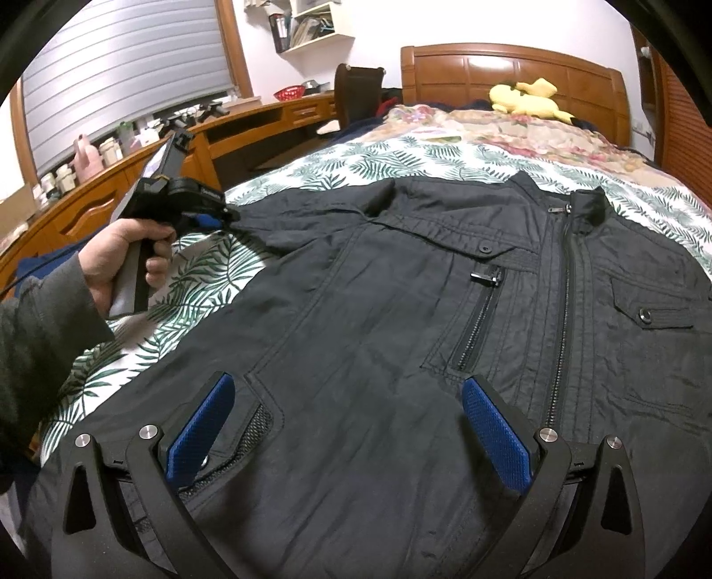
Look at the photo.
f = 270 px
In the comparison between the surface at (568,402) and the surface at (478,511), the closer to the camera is the surface at (478,511).
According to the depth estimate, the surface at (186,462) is 63 mm from the camera.
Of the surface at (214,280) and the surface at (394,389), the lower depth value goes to the surface at (394,389).
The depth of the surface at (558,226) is 238 mm.
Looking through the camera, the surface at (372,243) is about 242 mm away.
